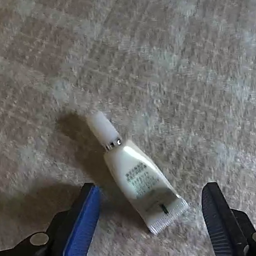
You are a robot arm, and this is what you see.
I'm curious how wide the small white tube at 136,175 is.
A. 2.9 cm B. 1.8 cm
B.
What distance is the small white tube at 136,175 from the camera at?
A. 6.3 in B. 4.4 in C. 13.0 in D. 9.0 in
B.
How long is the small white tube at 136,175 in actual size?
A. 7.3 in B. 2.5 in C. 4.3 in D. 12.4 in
B.
